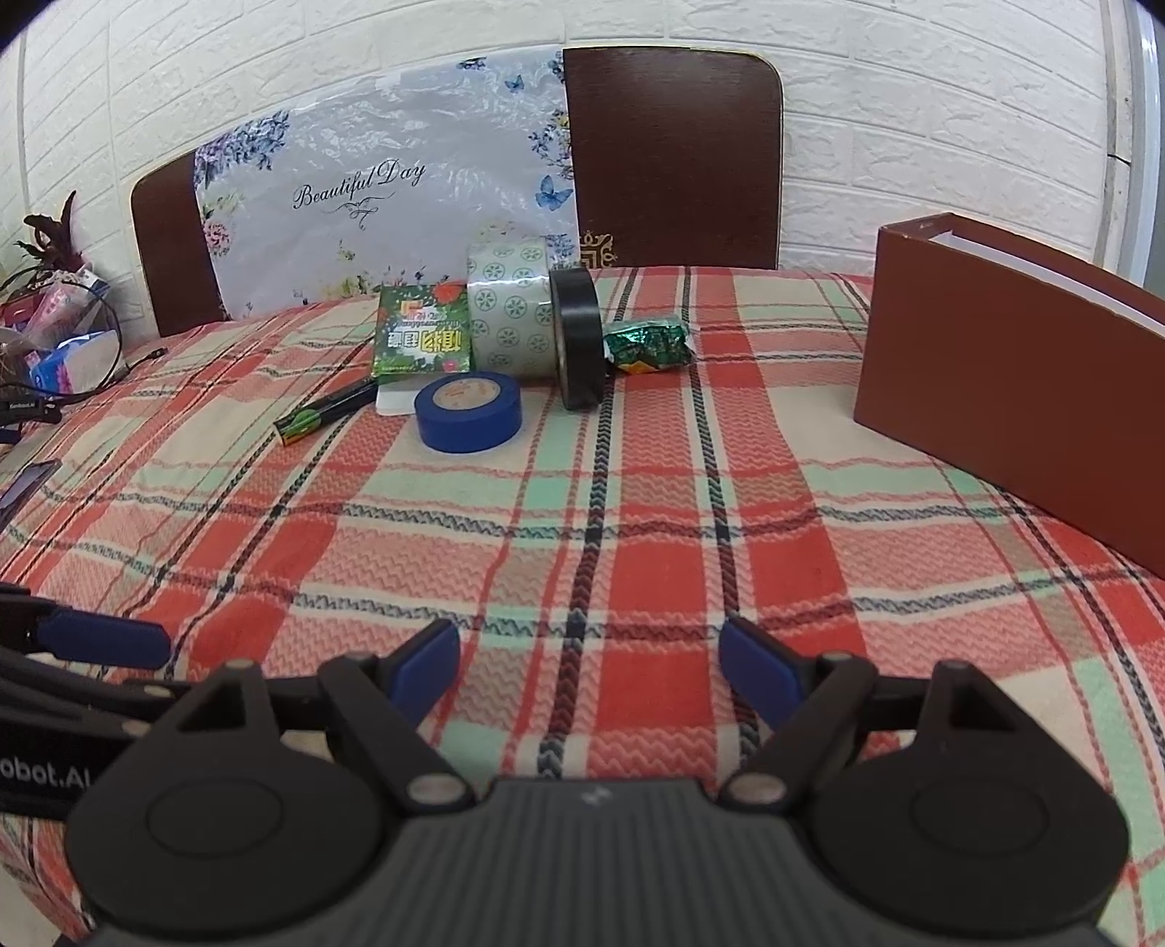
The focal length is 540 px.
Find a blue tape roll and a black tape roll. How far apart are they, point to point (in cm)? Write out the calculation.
Blue tape roll: pixel (468, 410), depth ≈ 25.7 cm
Black tape roll: pixel (579, 336), depth ≈ 24.7 cm
Difference in the image plane ≈ 6.4 cm
Depth difference = 25.7 - 24.7 = 1.0 cm
Distance = √(difference in the image plane² + depth difference²) = √(6.4² + 1.0²) = 6.5 cm
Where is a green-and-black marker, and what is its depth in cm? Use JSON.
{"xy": [325, 419], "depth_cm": 28.5}
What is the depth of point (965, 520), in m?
0.193
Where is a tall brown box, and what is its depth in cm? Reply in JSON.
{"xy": [1020, 379], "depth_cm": 17.7}
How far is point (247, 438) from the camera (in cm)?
28.6
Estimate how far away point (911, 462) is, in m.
0.230
